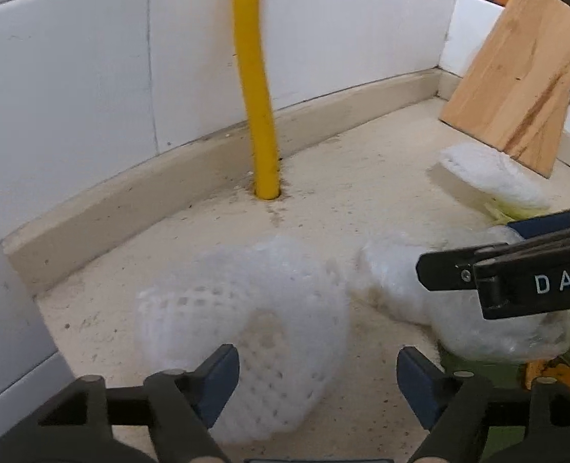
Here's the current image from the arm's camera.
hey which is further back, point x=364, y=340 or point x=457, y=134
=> point x=457, y=134
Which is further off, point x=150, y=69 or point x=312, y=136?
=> point x=312, y=136
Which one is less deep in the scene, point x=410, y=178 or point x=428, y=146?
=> point x=410, y=178
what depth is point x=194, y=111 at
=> 10.3 inches
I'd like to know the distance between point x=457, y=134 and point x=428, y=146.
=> 2.8 inches
